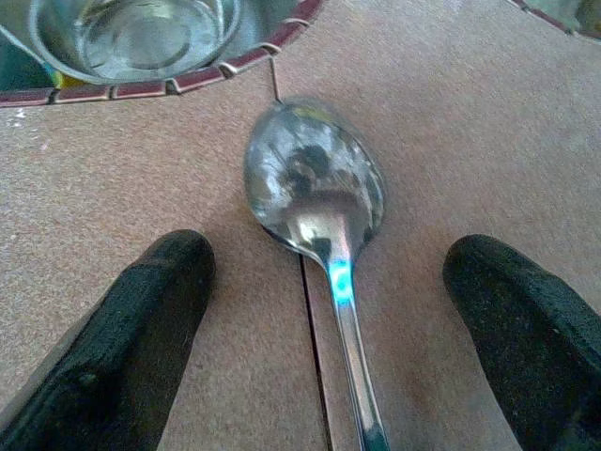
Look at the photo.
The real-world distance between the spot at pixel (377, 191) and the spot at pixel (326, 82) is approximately fifty-two millimetres.
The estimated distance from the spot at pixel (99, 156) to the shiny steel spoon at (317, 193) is seventy-two millimetres.
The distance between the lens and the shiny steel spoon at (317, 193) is one hundred four millimetres.
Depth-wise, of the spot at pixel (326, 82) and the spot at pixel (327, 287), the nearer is the spot at pixel (327, 287).
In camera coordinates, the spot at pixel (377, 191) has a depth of one hundred eight millimetres.
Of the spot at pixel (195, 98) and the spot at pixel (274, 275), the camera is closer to the spot at pixel (274, 275).
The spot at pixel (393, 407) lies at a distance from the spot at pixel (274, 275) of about forty-four millimetres.
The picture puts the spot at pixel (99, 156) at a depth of one hundred nineteen millimetres.
